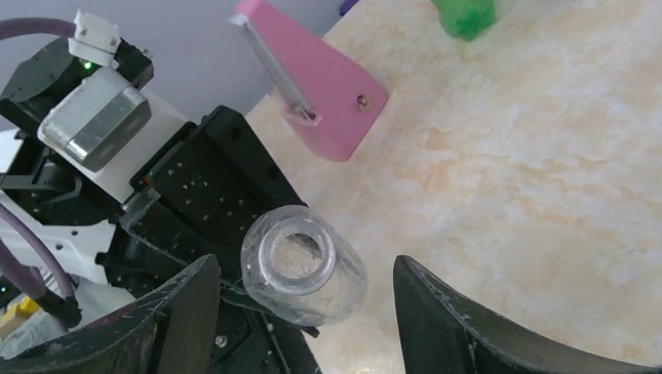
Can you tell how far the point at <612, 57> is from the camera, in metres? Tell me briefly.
Somewhere near 0.417 meters.
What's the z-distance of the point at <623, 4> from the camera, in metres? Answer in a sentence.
It's roughly 0.439 meters from the lens.
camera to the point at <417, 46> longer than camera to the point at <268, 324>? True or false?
True.
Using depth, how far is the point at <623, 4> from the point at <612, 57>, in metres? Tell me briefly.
0.066 meters
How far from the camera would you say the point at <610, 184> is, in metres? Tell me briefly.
Depth: 0.362 meters.
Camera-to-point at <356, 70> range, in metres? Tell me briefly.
Approximately 0.519 meters.
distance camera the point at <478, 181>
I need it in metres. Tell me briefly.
0.430 meters.
